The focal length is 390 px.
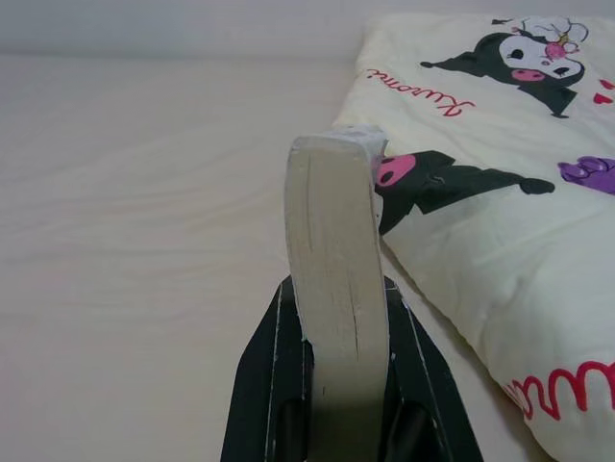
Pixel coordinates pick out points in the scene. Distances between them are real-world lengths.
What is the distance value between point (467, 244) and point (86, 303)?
12.67 inches

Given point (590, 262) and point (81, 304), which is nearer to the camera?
point (590, 262)

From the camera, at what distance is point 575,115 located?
448mm

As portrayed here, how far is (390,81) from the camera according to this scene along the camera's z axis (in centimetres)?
51.8

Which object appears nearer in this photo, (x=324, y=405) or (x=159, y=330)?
(x=324, y=405)

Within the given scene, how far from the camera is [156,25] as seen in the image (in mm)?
807

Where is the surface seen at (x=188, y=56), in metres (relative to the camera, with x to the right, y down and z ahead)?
(-0.252, -0.366, 0.831)

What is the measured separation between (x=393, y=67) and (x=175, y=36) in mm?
507

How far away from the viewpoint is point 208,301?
0.336 m

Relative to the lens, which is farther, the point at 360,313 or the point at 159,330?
the point at 159,330

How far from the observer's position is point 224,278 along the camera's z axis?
1.169 ft

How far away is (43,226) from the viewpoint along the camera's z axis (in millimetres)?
425

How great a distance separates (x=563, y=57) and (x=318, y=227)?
0.635 meters

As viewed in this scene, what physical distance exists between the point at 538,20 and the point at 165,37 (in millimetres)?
692

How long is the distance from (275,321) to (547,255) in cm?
22.2

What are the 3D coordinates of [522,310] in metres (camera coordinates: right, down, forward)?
(0.126, 0.048, 0.228)

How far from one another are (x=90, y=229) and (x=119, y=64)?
553mm

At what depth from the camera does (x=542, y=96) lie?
1.580 feet

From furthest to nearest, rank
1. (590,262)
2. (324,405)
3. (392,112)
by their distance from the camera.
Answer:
(392,112)
(590,262)
(324,405)

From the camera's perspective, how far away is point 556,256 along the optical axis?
0.235 meters

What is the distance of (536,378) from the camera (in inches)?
8.37

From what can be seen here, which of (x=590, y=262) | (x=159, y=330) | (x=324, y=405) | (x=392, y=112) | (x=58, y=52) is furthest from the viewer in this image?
(x=58, y=52)

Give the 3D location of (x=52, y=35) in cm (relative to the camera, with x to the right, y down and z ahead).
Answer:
(-54.9, -41.6, 84.4)
